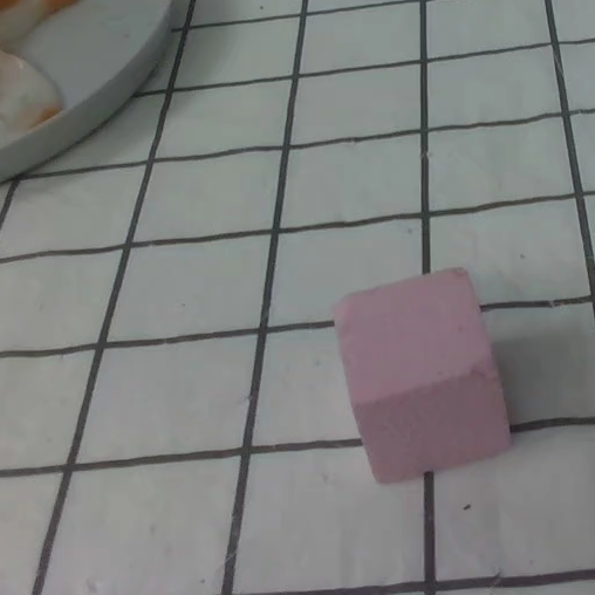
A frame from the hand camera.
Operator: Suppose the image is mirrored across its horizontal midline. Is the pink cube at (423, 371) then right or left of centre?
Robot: right
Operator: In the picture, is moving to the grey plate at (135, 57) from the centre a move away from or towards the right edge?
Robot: away from
